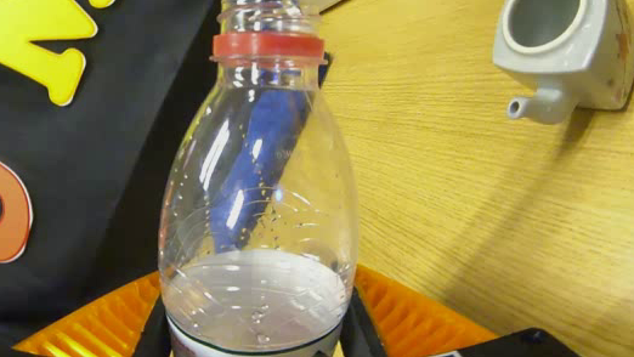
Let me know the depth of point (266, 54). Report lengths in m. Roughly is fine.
0.09 m.
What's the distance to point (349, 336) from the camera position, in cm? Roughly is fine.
12 cm.
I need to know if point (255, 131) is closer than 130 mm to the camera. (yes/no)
Yes.
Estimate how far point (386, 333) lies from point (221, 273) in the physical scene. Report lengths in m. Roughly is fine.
0.05 m.
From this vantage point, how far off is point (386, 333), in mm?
103 mm.
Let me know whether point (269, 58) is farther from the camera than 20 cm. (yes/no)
No.
